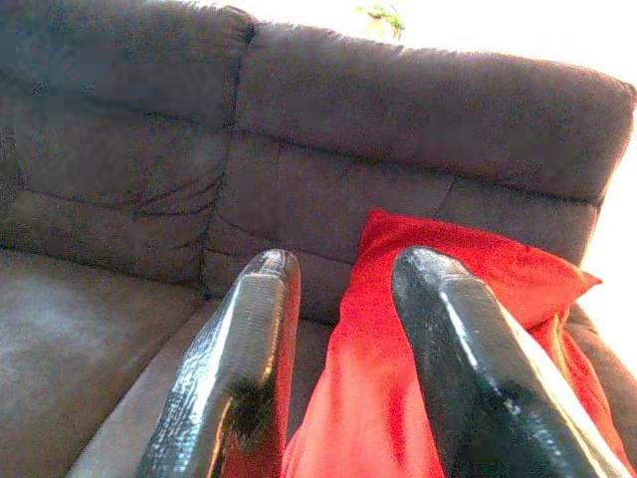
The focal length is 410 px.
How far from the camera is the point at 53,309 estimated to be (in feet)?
2.08

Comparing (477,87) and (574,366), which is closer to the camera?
(574,366)

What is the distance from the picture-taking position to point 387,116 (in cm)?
67.0

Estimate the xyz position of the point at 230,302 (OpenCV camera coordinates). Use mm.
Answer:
(-16, 11, 70)

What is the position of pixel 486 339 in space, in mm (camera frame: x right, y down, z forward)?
(25, 15, 60)

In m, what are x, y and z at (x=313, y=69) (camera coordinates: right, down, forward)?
(-0.016, -0.283, 0.678)

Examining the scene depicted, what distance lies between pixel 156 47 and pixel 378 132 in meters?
0.41

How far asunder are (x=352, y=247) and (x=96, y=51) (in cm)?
56.7

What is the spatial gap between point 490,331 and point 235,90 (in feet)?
2.41

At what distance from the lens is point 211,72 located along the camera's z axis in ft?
2.32

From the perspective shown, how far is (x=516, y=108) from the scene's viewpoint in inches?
25.26

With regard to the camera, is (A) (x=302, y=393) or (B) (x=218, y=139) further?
(B) (x=218, y=139)

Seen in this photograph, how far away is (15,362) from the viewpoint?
53.0 centimetres

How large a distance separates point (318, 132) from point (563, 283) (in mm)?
457

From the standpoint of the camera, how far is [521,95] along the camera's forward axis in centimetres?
63.8

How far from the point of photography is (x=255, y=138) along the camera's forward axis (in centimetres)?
73.9

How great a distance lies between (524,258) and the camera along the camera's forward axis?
626 millimetres

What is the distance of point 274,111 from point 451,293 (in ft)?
2.26

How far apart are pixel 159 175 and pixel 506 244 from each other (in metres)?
0.62

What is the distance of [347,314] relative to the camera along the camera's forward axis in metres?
0.60

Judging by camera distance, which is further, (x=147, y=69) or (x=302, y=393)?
(x=147, y=69)
